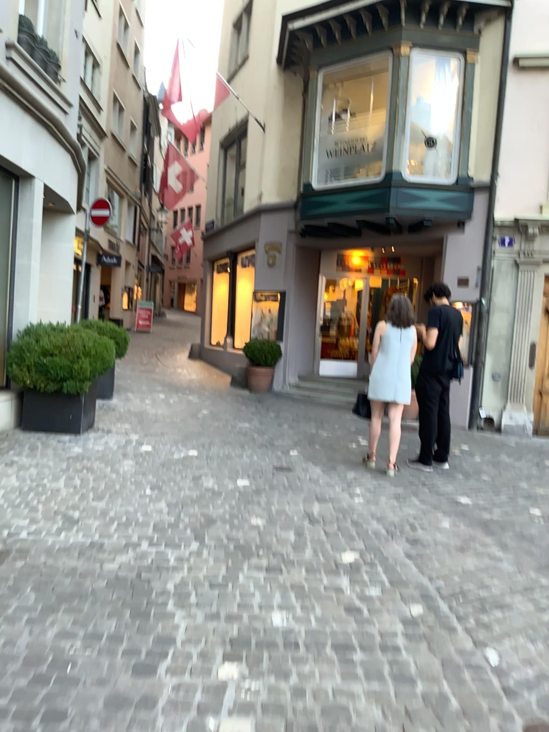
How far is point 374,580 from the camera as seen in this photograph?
3.22 m

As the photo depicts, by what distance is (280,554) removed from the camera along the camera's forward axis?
3479 millimetres

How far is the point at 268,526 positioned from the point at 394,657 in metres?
1.56

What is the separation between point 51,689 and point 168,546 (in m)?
1.37

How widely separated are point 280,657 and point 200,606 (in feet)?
1.70

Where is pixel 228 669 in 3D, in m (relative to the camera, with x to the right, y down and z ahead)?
(-0.17, 1.17, 2.31)

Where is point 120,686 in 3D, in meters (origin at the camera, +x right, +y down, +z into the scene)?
(-0.54, 1.15, 2.15)

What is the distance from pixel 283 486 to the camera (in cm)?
486

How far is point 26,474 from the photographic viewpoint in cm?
452

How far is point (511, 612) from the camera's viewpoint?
2957mm

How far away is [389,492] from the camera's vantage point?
4.95m

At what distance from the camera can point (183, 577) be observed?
121 inches

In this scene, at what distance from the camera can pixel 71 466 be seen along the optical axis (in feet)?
15.8

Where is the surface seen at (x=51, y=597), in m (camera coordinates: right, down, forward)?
(-1.00, 1.08, 2.75)

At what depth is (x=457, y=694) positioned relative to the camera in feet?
7.37
